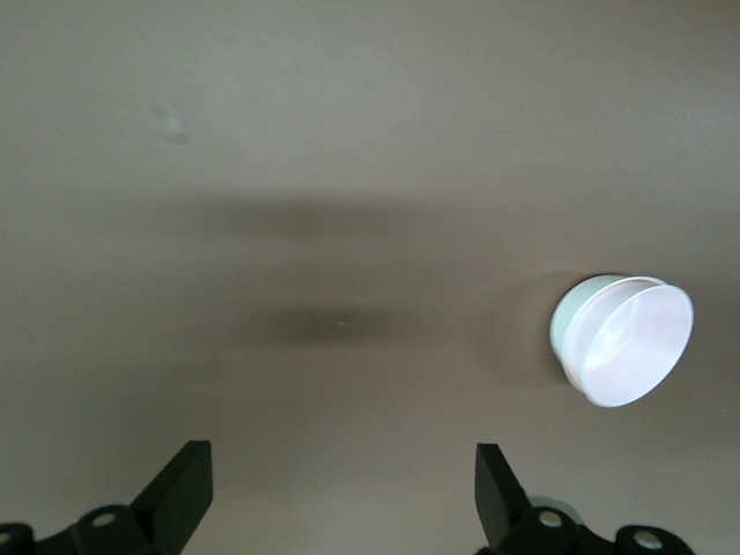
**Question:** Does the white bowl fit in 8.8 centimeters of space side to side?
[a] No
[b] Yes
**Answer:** a

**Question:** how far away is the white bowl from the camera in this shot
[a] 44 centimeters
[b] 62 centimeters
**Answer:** a

